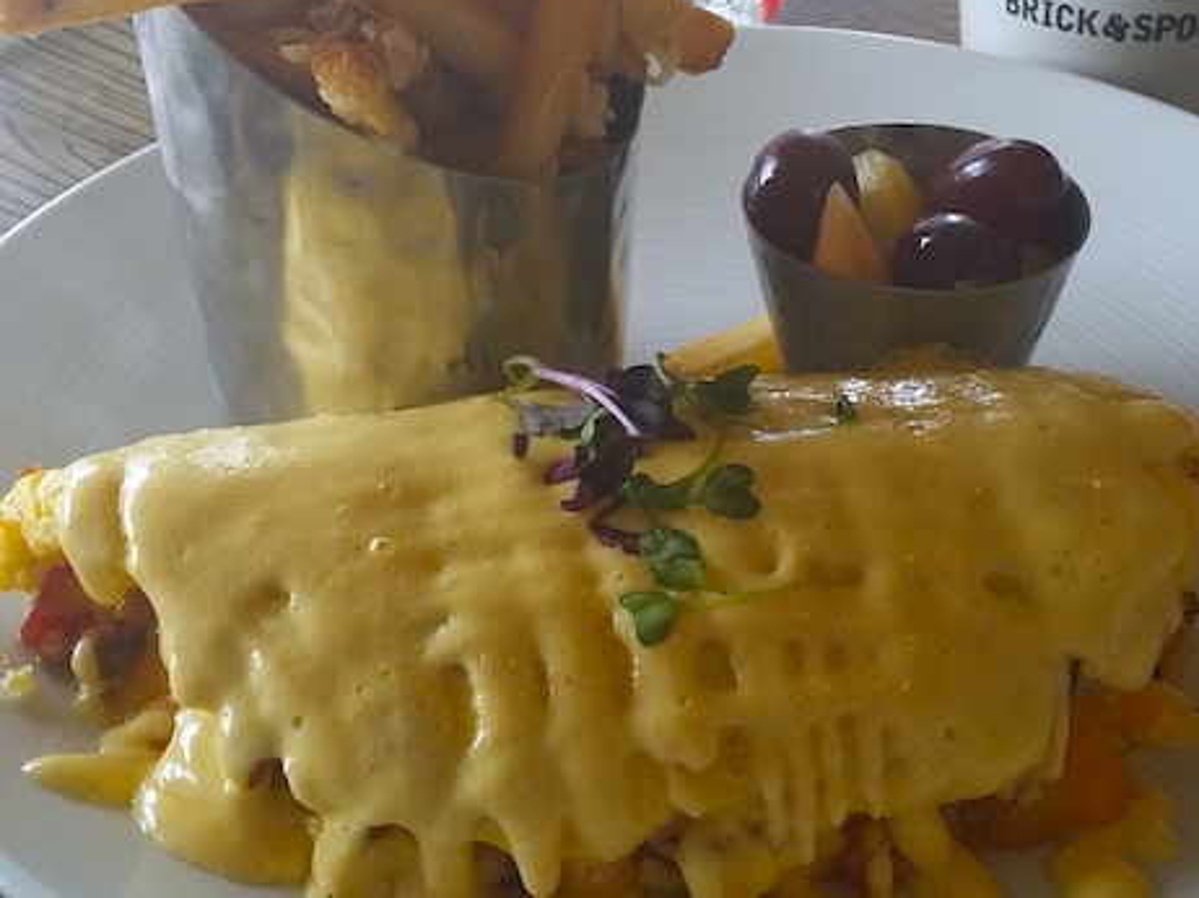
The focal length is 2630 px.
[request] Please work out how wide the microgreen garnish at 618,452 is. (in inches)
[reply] approx. 1.4 inches
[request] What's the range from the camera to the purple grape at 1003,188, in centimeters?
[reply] approx. 50.7 centimeters
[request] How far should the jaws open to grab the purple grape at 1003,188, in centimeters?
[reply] approx. 1.7 centimeters
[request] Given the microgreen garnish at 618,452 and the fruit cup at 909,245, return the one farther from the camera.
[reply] the fruit cup
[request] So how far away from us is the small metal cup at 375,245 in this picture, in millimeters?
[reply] approx. 462 millimeters
